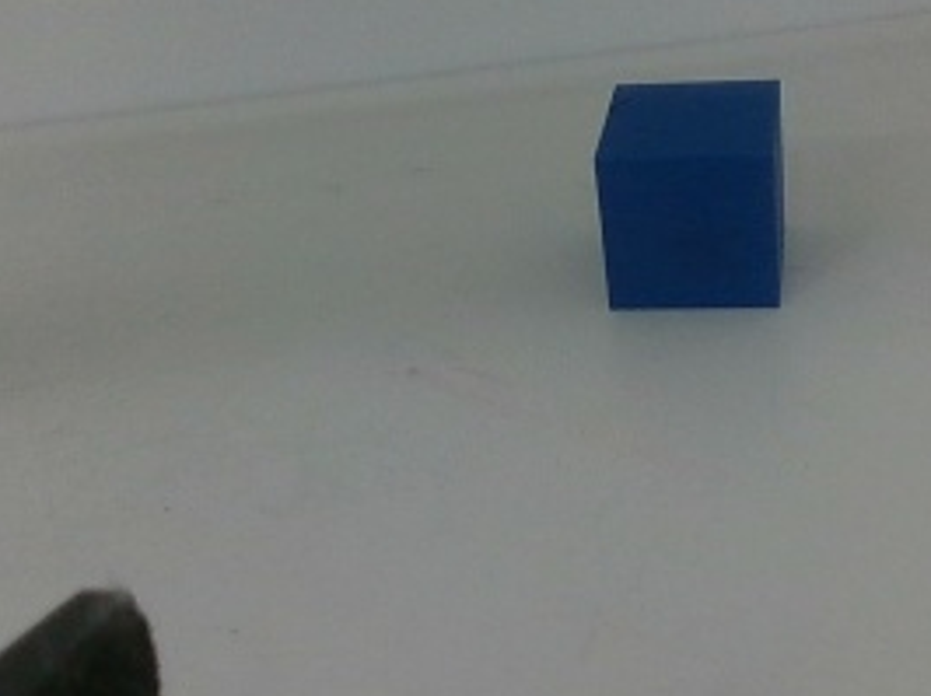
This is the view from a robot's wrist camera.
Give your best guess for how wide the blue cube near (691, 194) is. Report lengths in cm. 5.0 cm.
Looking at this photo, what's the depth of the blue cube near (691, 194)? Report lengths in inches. 17.0 in.
